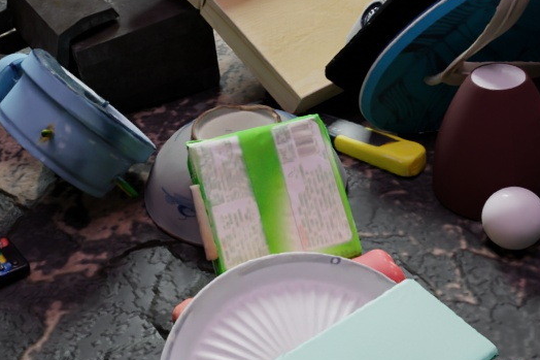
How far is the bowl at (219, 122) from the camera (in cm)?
69.0
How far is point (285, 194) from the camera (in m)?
0.60
